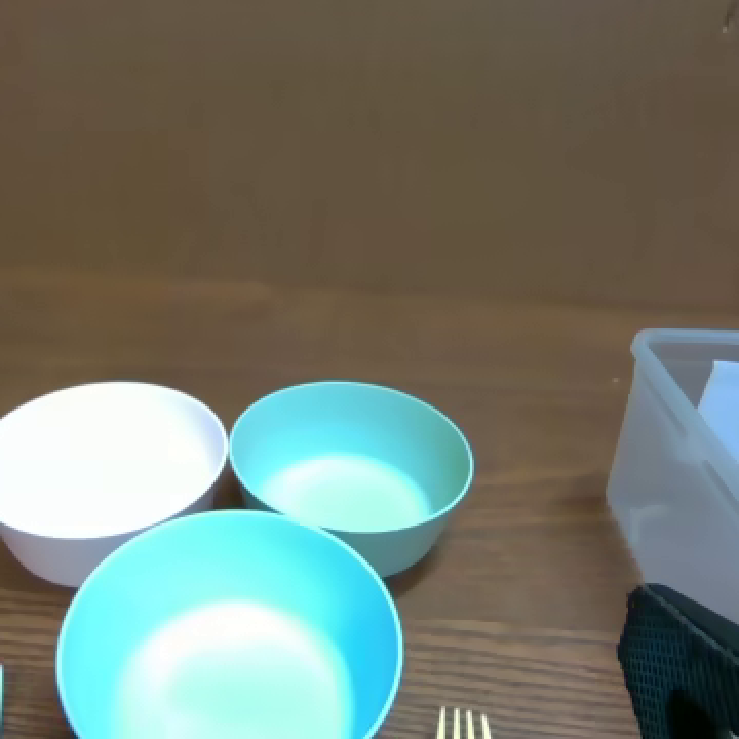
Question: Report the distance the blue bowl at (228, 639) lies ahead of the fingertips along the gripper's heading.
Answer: Something like 5.1 in.

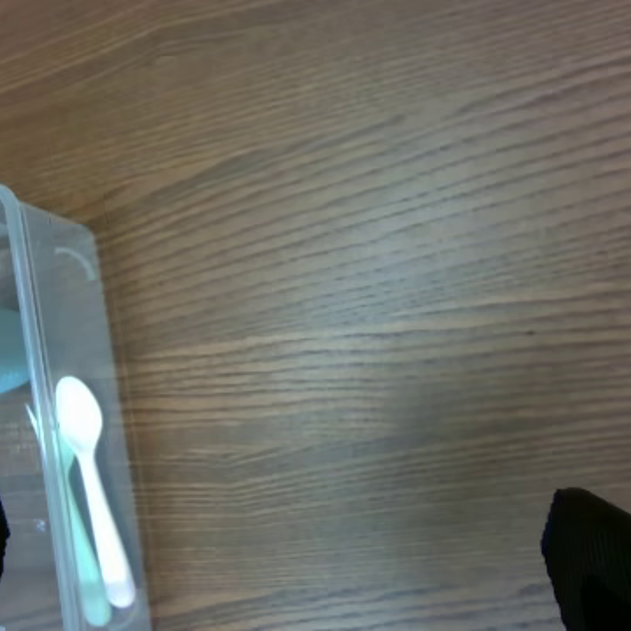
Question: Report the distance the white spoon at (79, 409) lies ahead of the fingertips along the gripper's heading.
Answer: Something like 10.4 in.

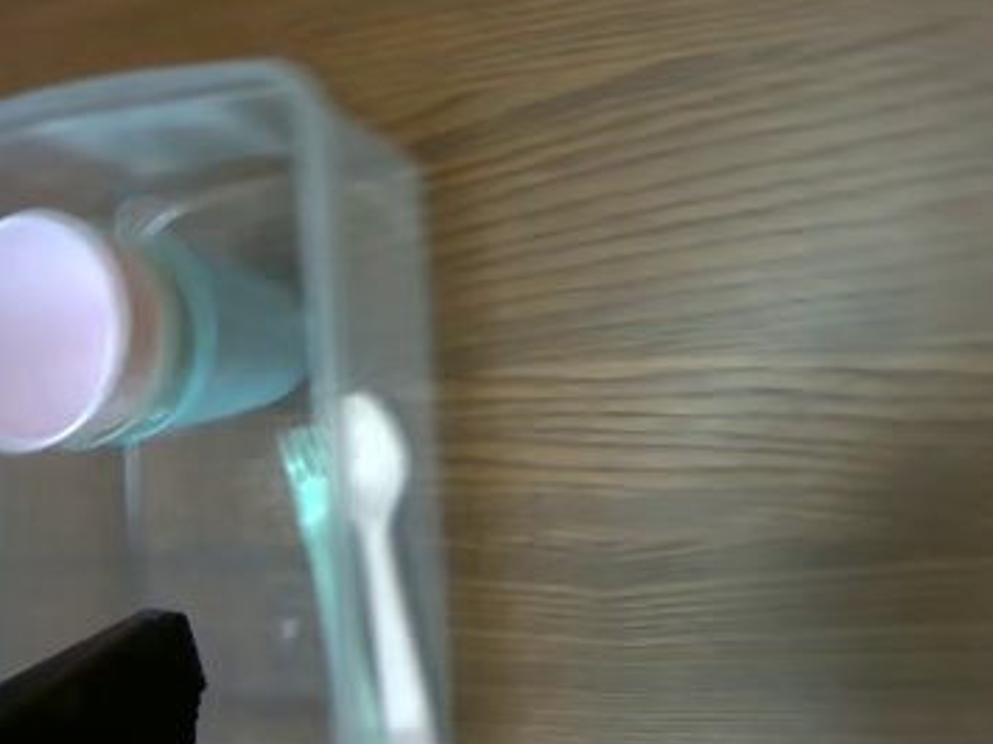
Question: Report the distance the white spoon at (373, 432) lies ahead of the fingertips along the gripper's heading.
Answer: Something like 10.6 in.

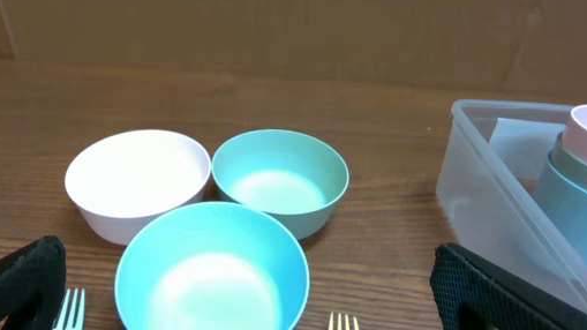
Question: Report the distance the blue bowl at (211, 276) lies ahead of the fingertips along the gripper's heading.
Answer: Something like 5.0 in.

